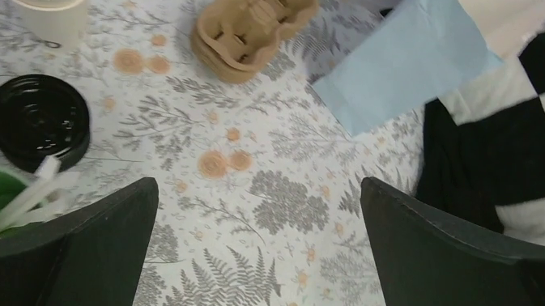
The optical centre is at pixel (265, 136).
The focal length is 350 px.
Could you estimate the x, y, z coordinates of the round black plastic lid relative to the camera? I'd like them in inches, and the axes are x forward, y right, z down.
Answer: (13.9, -9.3, -1.0)
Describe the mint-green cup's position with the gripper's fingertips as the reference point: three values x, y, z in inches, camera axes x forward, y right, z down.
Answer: (4.3, -7.6, 0.7)
